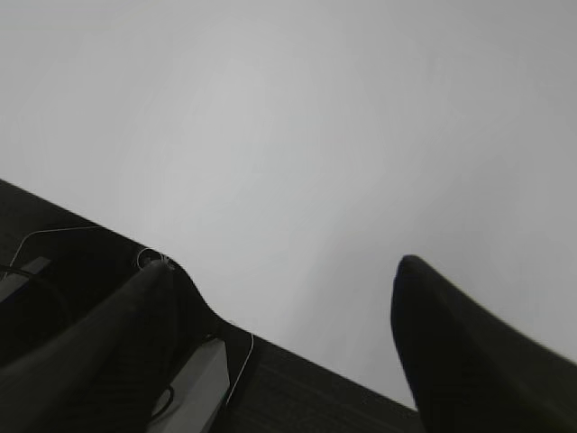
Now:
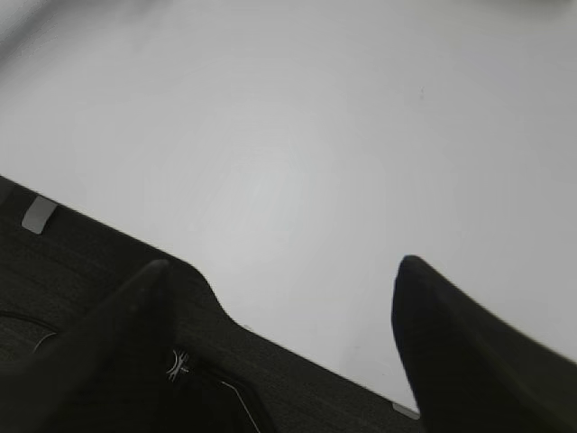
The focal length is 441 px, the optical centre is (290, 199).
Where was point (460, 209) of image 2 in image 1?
[454, 206]
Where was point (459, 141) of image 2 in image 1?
[464, 124]
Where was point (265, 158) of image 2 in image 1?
[248, 139]
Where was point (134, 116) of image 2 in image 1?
[92, 80]
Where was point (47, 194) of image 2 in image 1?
[4, 177]
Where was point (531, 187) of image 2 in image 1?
[532, 182]
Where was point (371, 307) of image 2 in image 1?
[355, 306]
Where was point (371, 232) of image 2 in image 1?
[360, 229]
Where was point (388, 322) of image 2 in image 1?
[370, 321]
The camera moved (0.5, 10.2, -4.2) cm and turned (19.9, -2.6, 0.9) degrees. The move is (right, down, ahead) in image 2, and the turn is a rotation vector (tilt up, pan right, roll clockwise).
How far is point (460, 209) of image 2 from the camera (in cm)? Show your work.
Match in image 1: (454, 206)
Lens distortion: small
Without the rotation = (454, 206) rotated by (-19.9, 2.6, -0.9) degrees = (491, 365)
Parallax in y = 365 - 209 = 156 px
Pixels from centre = 365 - 199 = 166 px
Depth = (focal length * move down - pixels from centre * move ahead) / parallax = (441 * 10.2 - 166 * (-4.2)) / 156 = (4498.2 - (-697.2)) / 156 = 5195.4 / 156 = 33.3 cm
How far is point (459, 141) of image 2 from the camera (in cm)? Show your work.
Match in image 1: (464, 124)
Lens distortion: small
Without the rotation = (464, 124) rotated by (-19.9, 2.6, -0.9) degrees = (488, 276)
Parallax in y = 276 - 141 = 135 px
Pixels from centre = 276 - 199 = 77 px
Depth = (focal length * move down - pixels from centre * move ahead) / parallax = (441 * 10.2 - 77 * (-4.2)) / 135 = (4498.2 - (-323.4)) / 135 = 4821.6 / 135 = 35.7 cm
